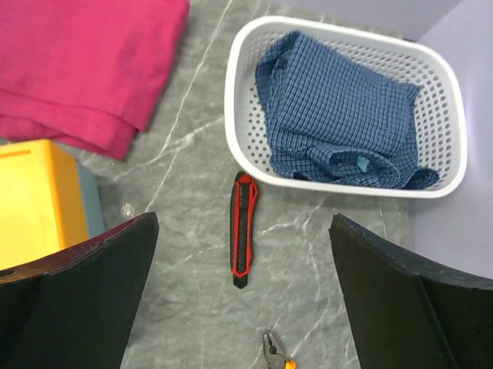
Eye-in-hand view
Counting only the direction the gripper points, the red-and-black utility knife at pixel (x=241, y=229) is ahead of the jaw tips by 139 millimeters.
